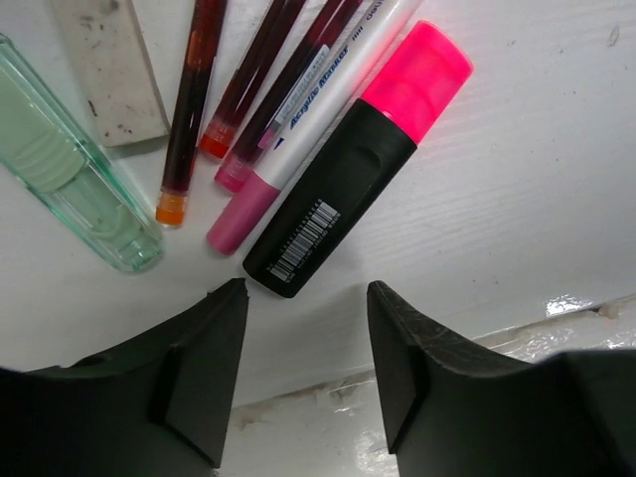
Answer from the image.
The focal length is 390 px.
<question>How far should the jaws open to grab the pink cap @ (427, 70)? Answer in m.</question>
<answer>0.032m</answer>
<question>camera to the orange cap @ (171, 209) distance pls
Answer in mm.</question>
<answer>139mm</answer>
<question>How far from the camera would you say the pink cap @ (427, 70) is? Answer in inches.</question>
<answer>5.0in</answer>
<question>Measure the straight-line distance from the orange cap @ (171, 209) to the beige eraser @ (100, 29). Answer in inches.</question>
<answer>2.3in</answer>
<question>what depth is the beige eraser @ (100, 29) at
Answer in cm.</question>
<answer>11.6cm</answer>
